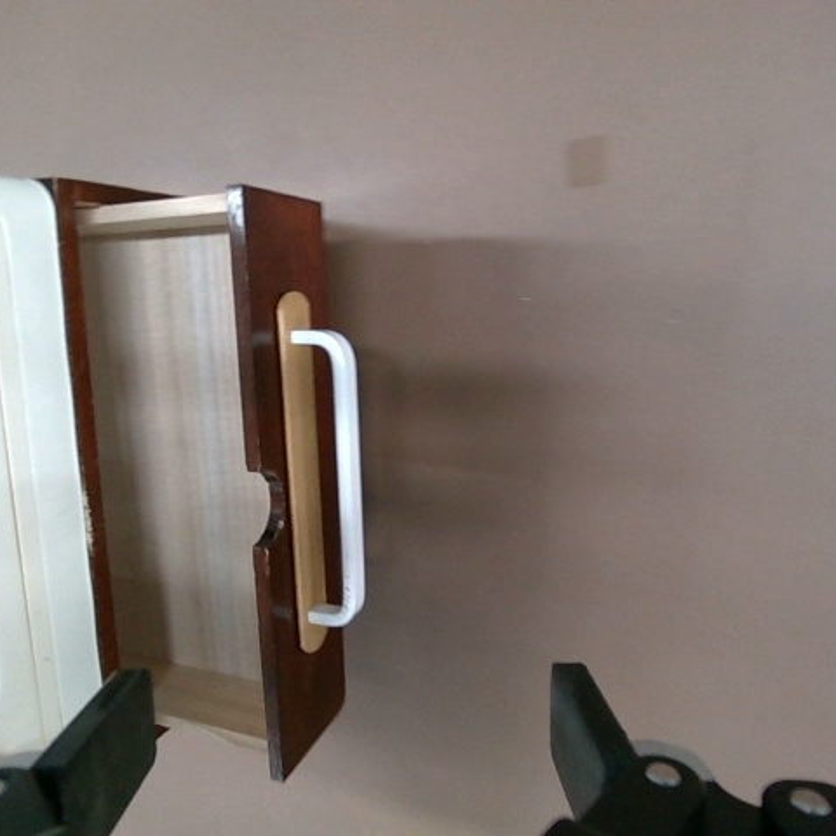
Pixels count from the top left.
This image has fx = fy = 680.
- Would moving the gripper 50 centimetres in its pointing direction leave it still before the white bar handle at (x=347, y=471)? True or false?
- false
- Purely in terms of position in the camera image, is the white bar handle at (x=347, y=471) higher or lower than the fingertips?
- higher
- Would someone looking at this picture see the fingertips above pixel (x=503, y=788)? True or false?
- true
